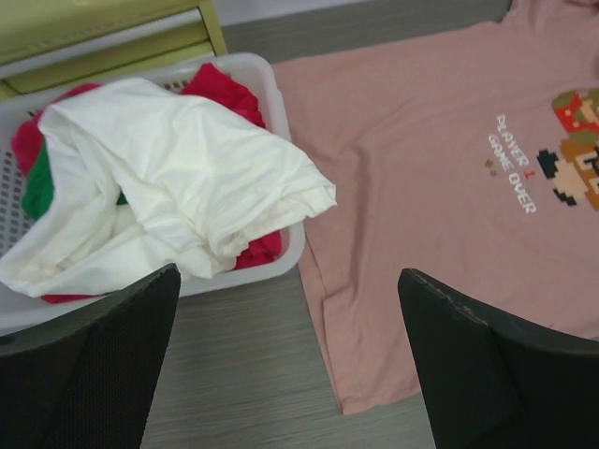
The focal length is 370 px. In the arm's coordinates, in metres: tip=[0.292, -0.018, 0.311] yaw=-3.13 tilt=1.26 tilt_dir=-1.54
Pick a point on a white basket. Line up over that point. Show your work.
White basket: at (267, 70)
Spot straight below the gripper: (309, 337)
Gap right in the picture ≈ -0.039 m
Gap up in the picture ≈ 0.273 m
Picture right, in the arm's axes = (cos(yaw), sin(yaw)) = (cos(-3.13), sin(-3.13)) = (-1.000, -0.012)
Picture up, in the arm's axes = (-sin(yaw), cos(yaw)) = (0.012, -1.000)
Move = gap right · picture right + gap up · picture up = -0.039 · (-1.000, -0.012) + 0.273 · (0.012, -1.000) = (0.042, -0.273) m
Goal = tip + move = (0.292, -0.018) + (0.042, -0.273) = (0.334, -0.291) m
Length of the move = √(0.042² + (-0.273)²) = 0.276 m
Lined up to begin with (within 0.02 m)? 0.276 ≥ 0.02, so no
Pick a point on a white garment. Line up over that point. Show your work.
White garment: at (178, 179)
Spot straight below the gripper: (309, 337)
Gap right in the picture ≈ -0.113 m
Gap up in the picture ≈ 0.126 m
Picture right, in the arm's axes = (cos(yaw), sin(yaw)) = (cos(-3.13), sin(-3.13)) = (-1.000, -0.012)
Picture up, in the arm's axes = (-sin(yaw), cos(yaw)) = (0.012, -1.000)
Move = gap right · picture right + gap up · picture up = -0.113 · (-1.000, -0.012) + 0.126 · (0.012, -1.000) = (0.115, -0.125) m
Goal = tip + move = (0.292, -0.018) + (0.115, -0.125) = (0.407, -0.143) m
Length of the move = √(0.115² + (-0.125)²) = 0.170 m
Lined up to begin with (within 0.02 m)? 0.170 ≥ 0.02, so no
